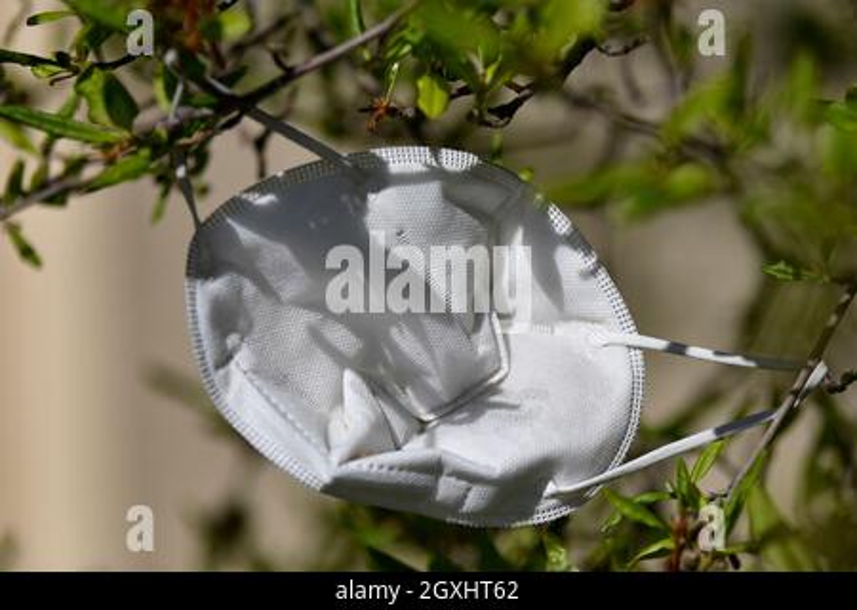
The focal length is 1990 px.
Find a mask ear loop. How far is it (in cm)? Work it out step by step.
Location: (688, 441)
Edges: (547, 496), (827, 372)
Apparent size = sqrt((827 - 547)^2 + (496 - 372)^2) = 306 px
Actual size ≈ 8.9 cm
Depth = focal length * actual size / apparent size = 1990 * 8.9 / 306 = 57.9 cm
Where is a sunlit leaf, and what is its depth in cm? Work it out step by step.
Location: (635, 511)
Edges: (604, 492), (667, 528)
Apparent size = sqrt((667 - 604)^2 + (528 - 492)^2) = 73 px
Actual size ≈ 2.1 cm
Depth = focal length * actual size / apparent size = 1990 * 2.1 / 73 = 57.2 cm
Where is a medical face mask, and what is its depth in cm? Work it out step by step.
Location: (421, 338)
Edges: (193, 246), (758, 424)
Apparent size = sqrt((758 - 193)^2 + (424 - 246)^2) = 592 px
Actual size ≈ 17.4 cm
Depth = focal length * actual size / apparent size = 1990 * 17.4 / 592 = 58.5 cm
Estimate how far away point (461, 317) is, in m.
0.598
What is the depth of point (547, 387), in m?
0.601
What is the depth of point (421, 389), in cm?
59.7
